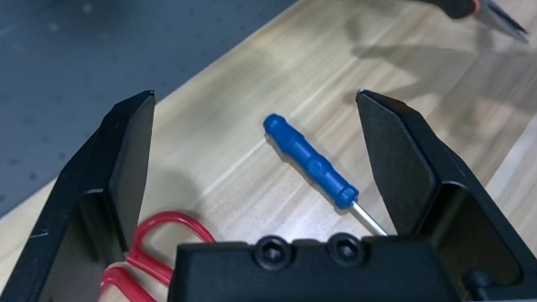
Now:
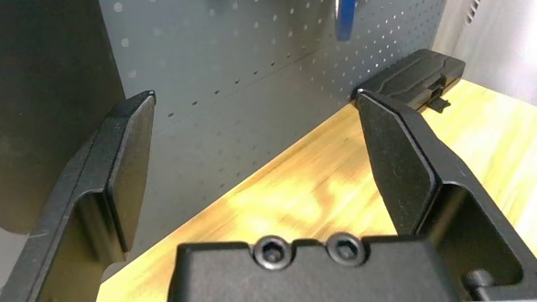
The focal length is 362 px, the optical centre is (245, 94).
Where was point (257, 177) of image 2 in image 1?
[283, 18]
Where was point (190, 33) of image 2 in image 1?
out of view
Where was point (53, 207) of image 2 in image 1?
on the gripper
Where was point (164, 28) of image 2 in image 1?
out of view
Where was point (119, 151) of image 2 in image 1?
on the gripper
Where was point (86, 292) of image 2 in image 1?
on the gripper
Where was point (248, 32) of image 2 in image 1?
out of view
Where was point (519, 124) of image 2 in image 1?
out of view
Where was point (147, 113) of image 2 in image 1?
on the gripper
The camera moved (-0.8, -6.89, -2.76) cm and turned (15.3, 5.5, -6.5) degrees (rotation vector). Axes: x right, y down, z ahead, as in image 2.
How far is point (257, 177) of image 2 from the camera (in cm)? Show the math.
In image 1: (283, 18)
Lens distortion: small
Without the rotation = (283, 18) rotated by (-15.3, -5.5, 6.5) degrees = (250, 119)
Parallax in y = 119 − 177 = -58 px
Pixels from centre = 119 − 94 = 25 px
Depth = (focal length × move down − pixels from centre × move ahead) ÷ parallax = (362 × (-6.89) − 25 × (-2.76)) ÷ (-58) = (-2494.18 − (-69)) ÷ (-58) = -2425.18 ÷ (-58) = 41.8 cm
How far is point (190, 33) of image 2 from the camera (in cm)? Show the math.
In image 1: out of view, so can't triangulate
Estimated depth ≈ 25.4 cm
